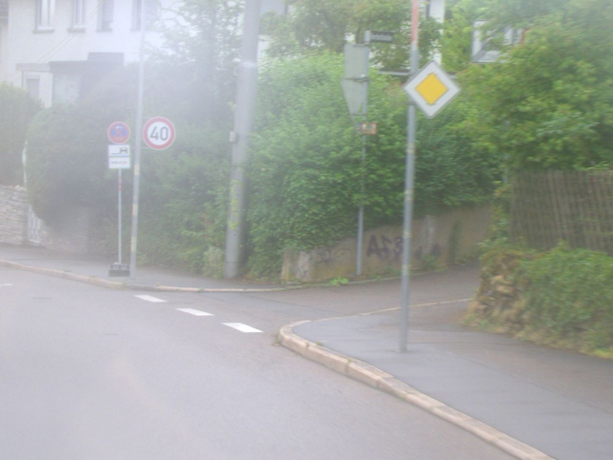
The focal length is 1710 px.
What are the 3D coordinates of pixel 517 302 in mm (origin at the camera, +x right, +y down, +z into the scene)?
(2447, 830, 19967)

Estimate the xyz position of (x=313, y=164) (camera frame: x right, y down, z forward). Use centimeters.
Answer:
(12, -111, 2939)

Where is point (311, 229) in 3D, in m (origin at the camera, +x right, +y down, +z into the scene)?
(0.09, 0.00, 29.39)

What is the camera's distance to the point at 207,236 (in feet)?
115

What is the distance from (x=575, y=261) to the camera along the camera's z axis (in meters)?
18.4

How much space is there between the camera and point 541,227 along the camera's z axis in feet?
67.8

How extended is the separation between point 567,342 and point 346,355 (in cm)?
283

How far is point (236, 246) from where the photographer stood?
32913mm

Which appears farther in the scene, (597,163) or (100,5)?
(100,5)

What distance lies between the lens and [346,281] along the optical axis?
95.2 feet

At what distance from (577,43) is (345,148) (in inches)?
351

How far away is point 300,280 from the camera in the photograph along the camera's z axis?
29.4 metres

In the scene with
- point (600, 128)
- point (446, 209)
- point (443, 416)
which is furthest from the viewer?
point (446, 209)

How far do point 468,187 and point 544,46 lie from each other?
25.3 ft

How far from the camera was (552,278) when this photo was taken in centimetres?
1894

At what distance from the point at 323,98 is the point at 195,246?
6.29 meters

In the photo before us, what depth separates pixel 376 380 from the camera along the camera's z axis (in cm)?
1519

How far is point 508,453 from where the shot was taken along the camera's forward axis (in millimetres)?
10965

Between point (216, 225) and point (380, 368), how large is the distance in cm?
1974

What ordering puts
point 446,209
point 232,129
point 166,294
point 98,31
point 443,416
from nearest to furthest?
point 443,416
point 166,294
point 446,209
point 232,129
point 98,31

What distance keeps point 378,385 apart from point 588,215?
4847mm

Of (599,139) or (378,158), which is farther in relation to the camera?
(378,158)

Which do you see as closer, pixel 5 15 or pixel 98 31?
pixel 98 31
